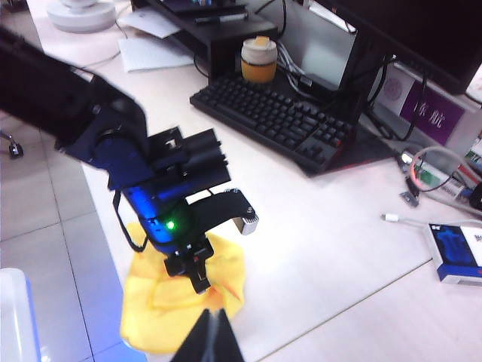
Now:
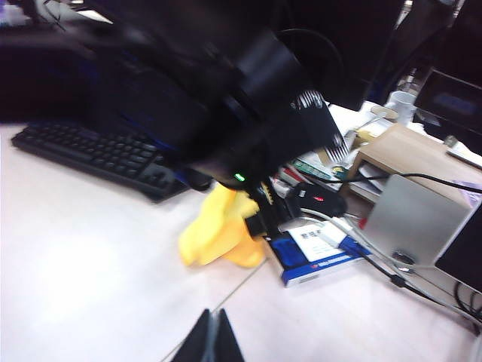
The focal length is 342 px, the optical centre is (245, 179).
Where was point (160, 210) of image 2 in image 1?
[312, 185]
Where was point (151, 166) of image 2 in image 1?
[308, 139]
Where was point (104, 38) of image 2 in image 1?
moved
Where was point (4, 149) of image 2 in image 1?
[184, 106]
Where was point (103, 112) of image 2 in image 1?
moved
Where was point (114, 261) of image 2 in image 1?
[267, 224]
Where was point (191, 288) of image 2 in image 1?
[339, 270]
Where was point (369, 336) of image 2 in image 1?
out of view
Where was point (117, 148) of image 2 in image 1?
[280, 118]
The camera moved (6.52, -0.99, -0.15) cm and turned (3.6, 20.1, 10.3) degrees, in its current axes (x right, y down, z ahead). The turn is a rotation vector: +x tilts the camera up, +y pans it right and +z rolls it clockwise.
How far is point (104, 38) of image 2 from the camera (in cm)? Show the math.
Same point in image 1: it moved, so can't triangulate
Estimated depth ~ 19.9 cm
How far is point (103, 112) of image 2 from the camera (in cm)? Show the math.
Same point in image 1: it moved, so can't triangulate
Estimated depth ~ 20.7 cm
